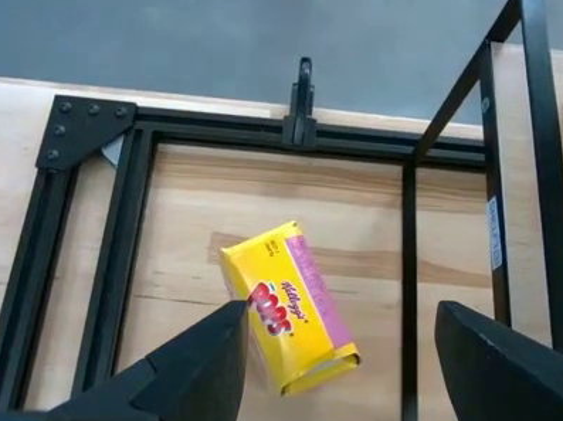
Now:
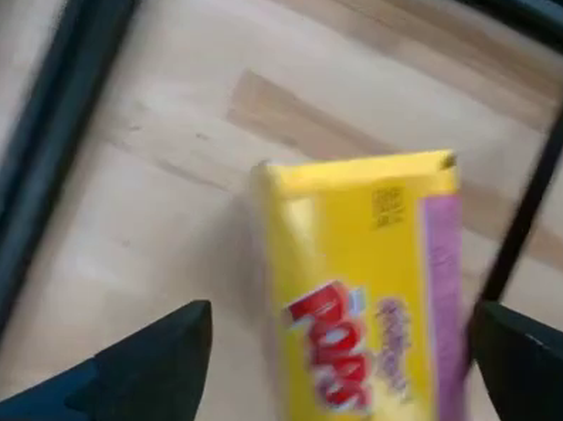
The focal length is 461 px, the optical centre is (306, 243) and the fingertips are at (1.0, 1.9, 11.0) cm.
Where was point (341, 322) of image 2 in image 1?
[268, 298]
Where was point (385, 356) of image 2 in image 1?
[290, 305]
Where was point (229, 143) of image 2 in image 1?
[212, 276]
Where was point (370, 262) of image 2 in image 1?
[271, 270]
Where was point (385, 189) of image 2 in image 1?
[268, 241]
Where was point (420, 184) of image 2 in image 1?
[282, 235]
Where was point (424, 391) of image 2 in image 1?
[313, 316]
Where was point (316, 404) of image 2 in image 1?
[270, 335]
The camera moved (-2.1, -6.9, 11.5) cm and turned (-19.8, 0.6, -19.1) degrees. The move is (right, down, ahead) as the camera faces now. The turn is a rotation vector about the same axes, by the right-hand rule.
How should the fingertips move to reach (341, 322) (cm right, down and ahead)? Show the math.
Same point in image 1: (268, 298)
Lens distortion: small
Corrected for the turn = (268, 298) rotated by (19.8, -0.6, 19.1) degrees = (273, 123)
Parallax in y = 123 - 322 = -199 px
Pixels from centre = 123 - 243 = -120 px
Depth = (focal length × move down - pixels from centre × move ahead) / parallax = (461 × (-6.9) - (-120) × 11.5) / (-199) = (-3180.9 - (-1380)) / (-199) = -1800.9 / (-199) = 9.0 cm
Right of the camera = (x - centre x) × depth / focal length = (341 - 306) × 9.0 / 461 = 0.7 cm
Down from the camera = (y - centre y) × depth / focal length = (322 - 243) × 9.0 / 461 = 1.5 cm
Offset = (right, down, depth) - fingertips = (0.7, 1.5, 9.0) - (1.0, 1.9, 11.0) = (-0.3, -0.4, -2.0) cm
Would closing now pinch that exact spot? yes
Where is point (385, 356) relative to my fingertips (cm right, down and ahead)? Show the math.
Same point in image 1: (290, 305)
Lens distortion: small
Corrected for the turn = (290, 305) rotated by (19.8, -0.6, 19.1) degrees = (292, 137)
Parallax in y = 137 - 356 = -219 px
Pixels from centre = 137 - 243 = -106 px
Depth = (focal length × move down - pixels from centre × move ahead) / parallax = (461 × (-6.9) - (-106) × 11.5) / (-219) = (-3180.9 - (-1219)) / (-219) = -1961.9 / (-219) = 9.0 cm
Right of the camera = (x - centre x) × depth / focal length = (385 - 306) × 9.0 / 461 = 1.5 cm
Down from the camera = (y - centre y) × depth / focal length = (356 - 243) × 9.0 / 461 = 2.2 cm
Offset = (right, down, depth) - fingertips = (1.5, 2.2, 9.0) - (1.0, 1.9, 11.0) = (0.5, 0.3, -2.0) cm
Would closing now pinch that exact spot? yes
